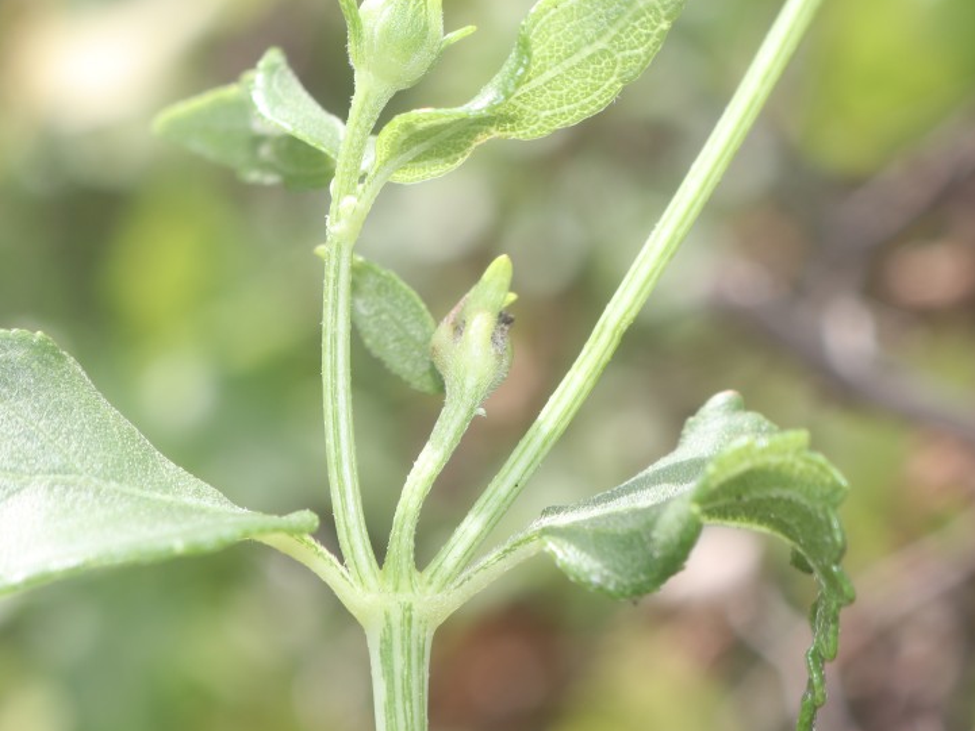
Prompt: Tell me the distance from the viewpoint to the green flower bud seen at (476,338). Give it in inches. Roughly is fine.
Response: about 6 inches

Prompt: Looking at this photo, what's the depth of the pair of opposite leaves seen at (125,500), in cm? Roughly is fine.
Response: about 15 centimeters

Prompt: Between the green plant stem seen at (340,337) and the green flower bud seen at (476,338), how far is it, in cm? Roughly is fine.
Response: about 1 centimeter

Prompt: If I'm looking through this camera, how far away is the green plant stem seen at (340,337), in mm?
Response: about 153 millimeters

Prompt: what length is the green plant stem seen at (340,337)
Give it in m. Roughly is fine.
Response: about 0.03 meters

